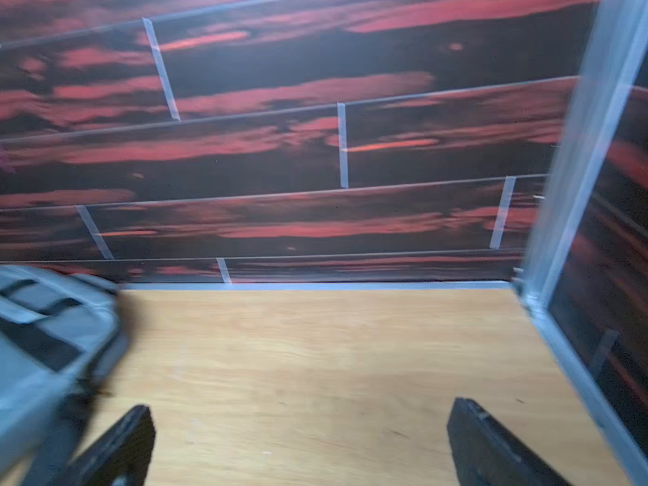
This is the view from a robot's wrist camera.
Q1. Judge whether the surface at [550, 427] lies more than 30 inches away from the camera. (Y/N)
A1. N

Q2. Which lies at a shorter distance from the camera: the surface at [345, 40] or the surface at [472, 148]?
A2. the surface at [345, 40]

Q3. Could you work out the distance between the surface at [598, 117] and the surface at [74, 334]?
A3. 27.6 inches

Q4. How far is the surface at [85, 51] from where the picture was taken?
A4. 14.7 inches

Q5. Depth of the surface at [74, 334] from the viewer?
A5. 15.4 inches

Q6. What is the depth value of the surface at [598, 117]?
A6. 15.6 inches

